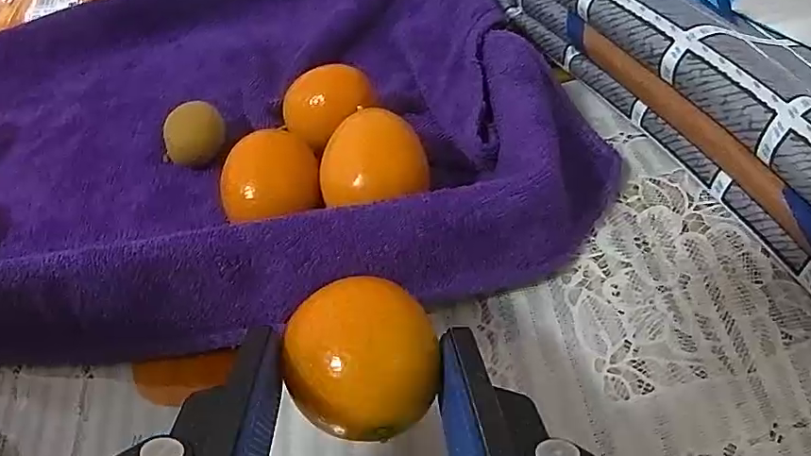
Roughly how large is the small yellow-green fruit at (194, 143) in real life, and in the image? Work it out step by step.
True size ≈ 2.5 cm
Edges: (194, 101), (194, 166)
Size in pixels = 166 − 101 = 65 px
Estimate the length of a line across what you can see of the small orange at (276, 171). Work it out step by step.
True size ≈ 3.0 cm
Edges: (220, 181), (316, 165)
Size in pixels = √((316 − 220)² + (181 − 165)²) = 97 px
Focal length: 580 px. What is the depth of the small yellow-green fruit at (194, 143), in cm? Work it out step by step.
Distance = focal length × true size / size in pixels = 580 × 2.5 / 65 = 22.3 cm
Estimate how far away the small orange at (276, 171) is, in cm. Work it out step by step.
Distance = focal length × true size / size in pixels = 580 × 3.0 / 97 = 17.9 cm
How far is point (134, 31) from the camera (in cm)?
30.5
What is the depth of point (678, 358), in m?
0.134
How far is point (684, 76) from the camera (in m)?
0.159
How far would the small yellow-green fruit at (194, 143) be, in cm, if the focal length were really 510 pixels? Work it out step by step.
Distance = focal length × true size / size in pixels = 510 × 2.5 / 65 = 19.6 cm
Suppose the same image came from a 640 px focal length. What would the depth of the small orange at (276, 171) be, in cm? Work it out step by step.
Distance = focal length × true size / size in pixels = 640 × 3.0 / 97 = 19.8 cm
